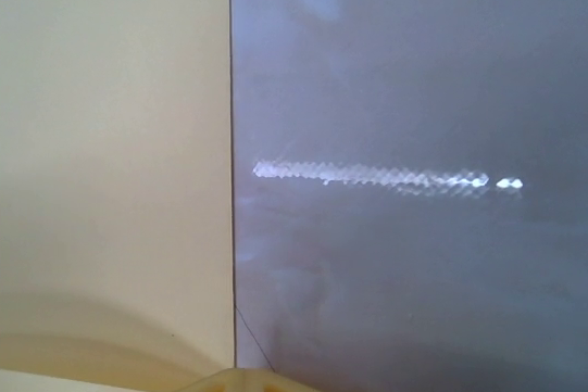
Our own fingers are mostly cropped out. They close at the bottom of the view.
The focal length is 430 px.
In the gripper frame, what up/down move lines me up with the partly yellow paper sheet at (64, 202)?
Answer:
2.3 cm up
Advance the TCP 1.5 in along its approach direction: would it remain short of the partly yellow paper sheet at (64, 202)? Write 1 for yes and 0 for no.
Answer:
1
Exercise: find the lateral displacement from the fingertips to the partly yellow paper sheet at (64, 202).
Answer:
5.6 cm to the left
